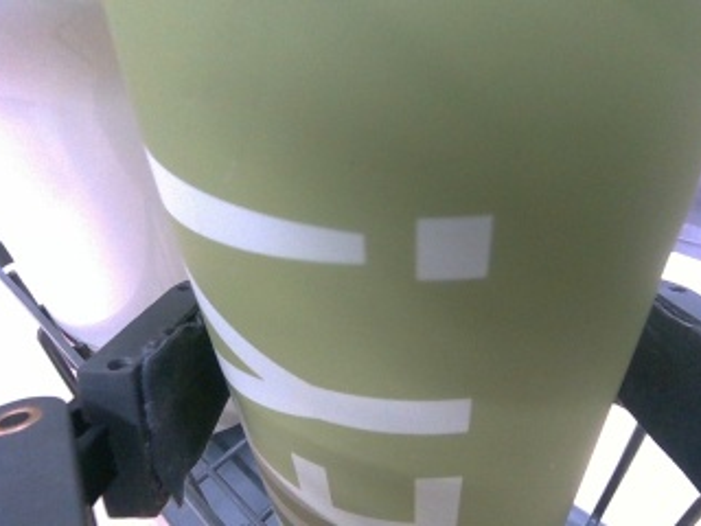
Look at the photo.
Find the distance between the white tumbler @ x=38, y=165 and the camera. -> From the lens, the white tumbler @ x=38, y=165 is about 0.108 m away.
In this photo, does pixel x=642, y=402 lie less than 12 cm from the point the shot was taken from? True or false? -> true
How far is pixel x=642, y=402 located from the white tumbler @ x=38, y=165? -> distance from pixel x=642, y=402 to the white tumbler @ x=38, y=165 is roughly 0.133 m
